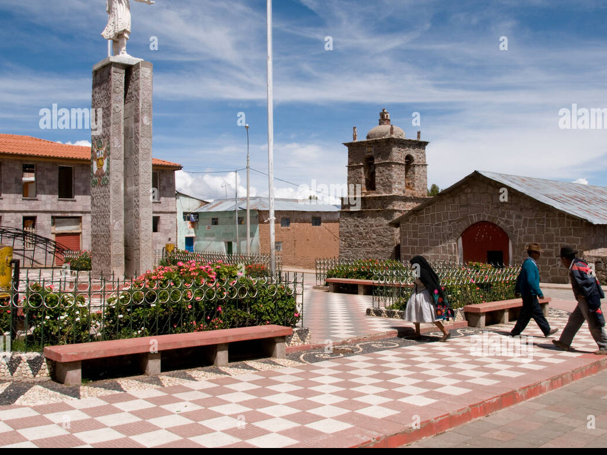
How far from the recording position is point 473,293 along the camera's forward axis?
38.8ft

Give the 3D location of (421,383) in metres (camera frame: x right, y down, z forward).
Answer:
(1.41, 1.87, 6.60)

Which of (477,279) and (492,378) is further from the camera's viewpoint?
(477,279)

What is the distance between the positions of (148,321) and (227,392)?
1788 millimetres

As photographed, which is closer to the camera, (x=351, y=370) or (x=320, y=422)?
(x=320, y=422)

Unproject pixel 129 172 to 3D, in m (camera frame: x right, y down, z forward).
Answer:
(-3.68, -1.16, 11.90)

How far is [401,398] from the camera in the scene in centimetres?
589

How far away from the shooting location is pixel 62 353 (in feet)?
19.7

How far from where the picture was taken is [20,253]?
94.6 ft

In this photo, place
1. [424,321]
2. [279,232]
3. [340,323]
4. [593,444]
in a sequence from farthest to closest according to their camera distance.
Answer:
[279,232]
[340,323]
[424,321]
[593,444]

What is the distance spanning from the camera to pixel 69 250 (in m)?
27.2

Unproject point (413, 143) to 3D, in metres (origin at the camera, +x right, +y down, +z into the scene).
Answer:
(6.39, -4.92, 31.94)

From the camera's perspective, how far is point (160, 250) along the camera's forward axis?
3310cm

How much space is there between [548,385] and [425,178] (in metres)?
27.4

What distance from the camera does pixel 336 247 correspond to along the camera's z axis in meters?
41.1

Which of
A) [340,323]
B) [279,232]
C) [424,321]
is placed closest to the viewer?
[424,321]

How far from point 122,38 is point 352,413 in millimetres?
9967

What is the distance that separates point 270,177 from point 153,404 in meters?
13.2

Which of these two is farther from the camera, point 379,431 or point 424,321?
point 424,321

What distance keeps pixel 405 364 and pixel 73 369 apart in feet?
13.8

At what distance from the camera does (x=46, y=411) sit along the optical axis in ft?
17.5

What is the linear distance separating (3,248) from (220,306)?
3.08 metres
